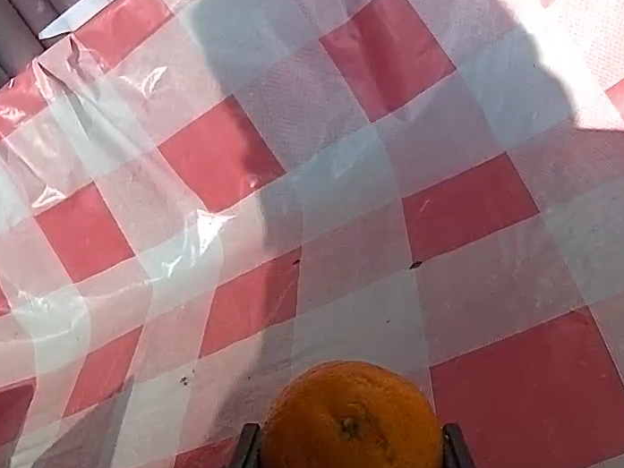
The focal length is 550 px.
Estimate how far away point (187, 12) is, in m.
0.257
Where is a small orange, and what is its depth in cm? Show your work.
Position in the image: (349, 436)
Endpoints: (260, 451), (441, 451)
Size in pixels = 441 - 260 = 181 px
Real size ≈ 3.5 cm
Distance from the camera = focal length · real size / size in pixels = 550 · 3.5 / 181 = 10.6 cm
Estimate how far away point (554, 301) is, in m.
0.175
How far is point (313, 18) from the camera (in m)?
0.261
